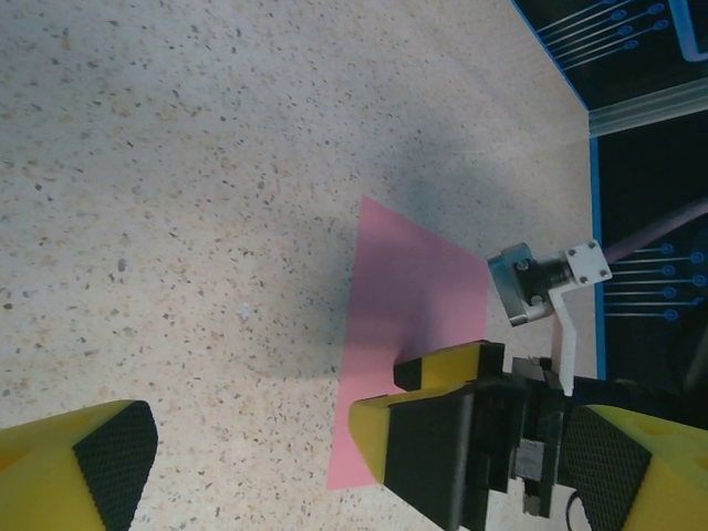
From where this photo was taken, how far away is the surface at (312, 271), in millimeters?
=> about 260 mm
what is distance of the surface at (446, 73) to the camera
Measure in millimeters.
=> about 397 mm
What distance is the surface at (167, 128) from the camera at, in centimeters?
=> about 20.2 cm
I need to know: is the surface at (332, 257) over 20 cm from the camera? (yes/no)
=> yes
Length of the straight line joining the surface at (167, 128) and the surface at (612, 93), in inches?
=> about 31.3 in
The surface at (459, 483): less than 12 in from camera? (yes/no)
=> yes
